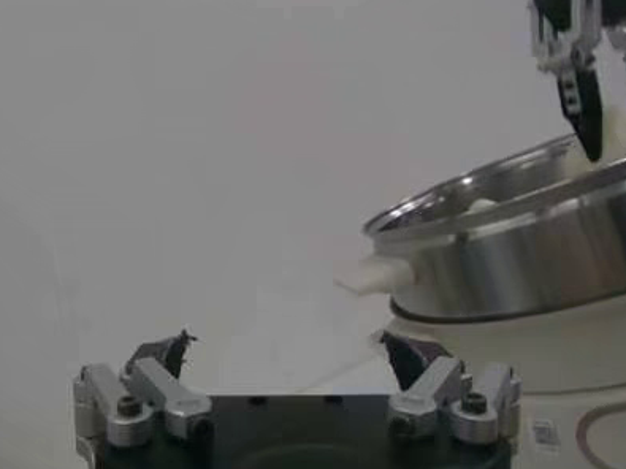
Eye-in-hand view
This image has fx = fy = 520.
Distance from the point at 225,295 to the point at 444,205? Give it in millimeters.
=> Approximately 313 millimeters.
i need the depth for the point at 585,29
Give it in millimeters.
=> Approximately 345 millimeters.
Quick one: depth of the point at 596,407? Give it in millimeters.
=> Approximately 322 millimeters.
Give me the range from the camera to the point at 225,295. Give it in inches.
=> Approximately 27.2 inches.
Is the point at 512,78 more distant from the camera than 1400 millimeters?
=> No.
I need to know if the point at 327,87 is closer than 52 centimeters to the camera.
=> No.
